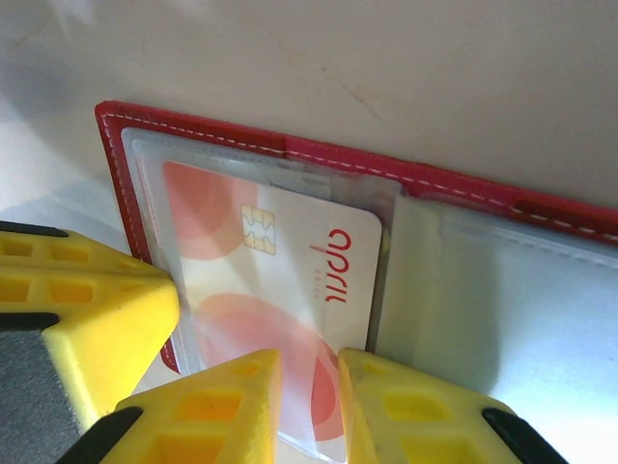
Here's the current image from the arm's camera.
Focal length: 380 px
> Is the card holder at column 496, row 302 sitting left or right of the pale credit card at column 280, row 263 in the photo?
Right
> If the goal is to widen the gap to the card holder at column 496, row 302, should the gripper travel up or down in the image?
Down
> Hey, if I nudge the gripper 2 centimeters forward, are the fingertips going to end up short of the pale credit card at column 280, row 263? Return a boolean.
False
